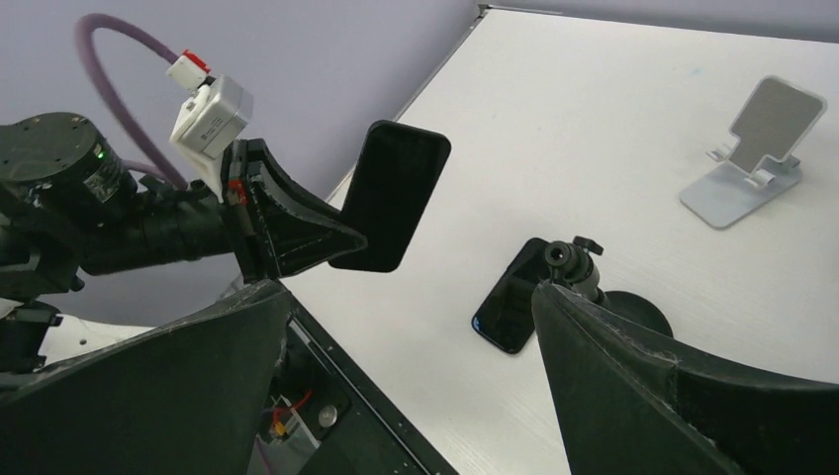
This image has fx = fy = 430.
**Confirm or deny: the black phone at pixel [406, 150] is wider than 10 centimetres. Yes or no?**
No

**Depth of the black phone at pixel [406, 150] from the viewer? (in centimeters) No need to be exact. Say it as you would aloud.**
Thirty-three centimetres

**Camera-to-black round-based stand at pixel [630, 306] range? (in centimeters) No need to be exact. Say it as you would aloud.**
Forty-eight centimetres

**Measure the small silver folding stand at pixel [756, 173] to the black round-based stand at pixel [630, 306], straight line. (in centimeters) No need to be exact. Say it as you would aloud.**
Nineteen centimetres

